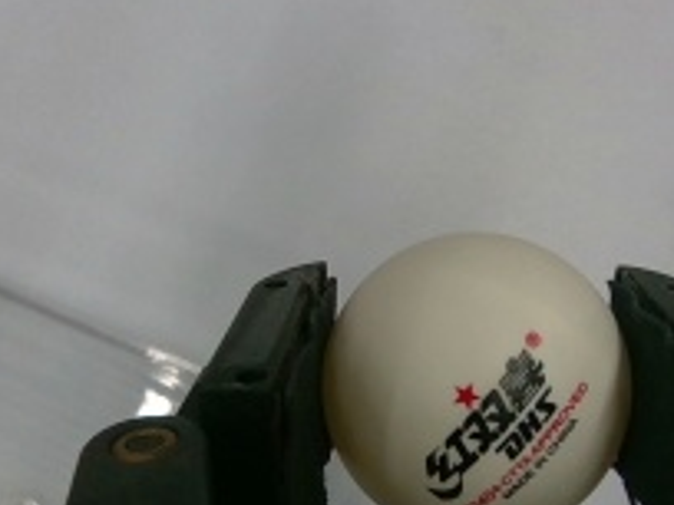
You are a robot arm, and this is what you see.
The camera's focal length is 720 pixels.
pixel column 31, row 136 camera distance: 299 millimetres.
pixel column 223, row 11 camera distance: 299 millimetres.
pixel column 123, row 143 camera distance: 293 millimetres.
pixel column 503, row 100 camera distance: 274 millimetres.
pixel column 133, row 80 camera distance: 298 millimetres.
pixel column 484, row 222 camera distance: 265 millimetres.
